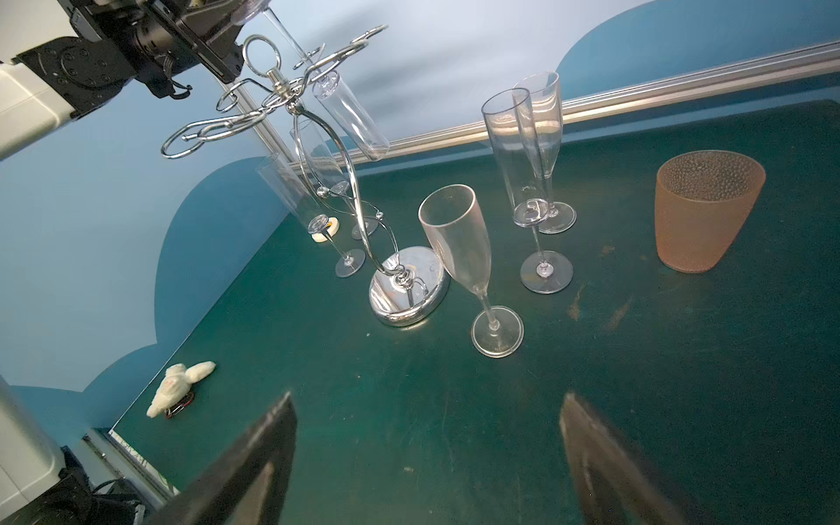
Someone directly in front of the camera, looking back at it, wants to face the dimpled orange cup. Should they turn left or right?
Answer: Left.
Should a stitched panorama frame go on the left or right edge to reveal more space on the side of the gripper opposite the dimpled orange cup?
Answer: Left.
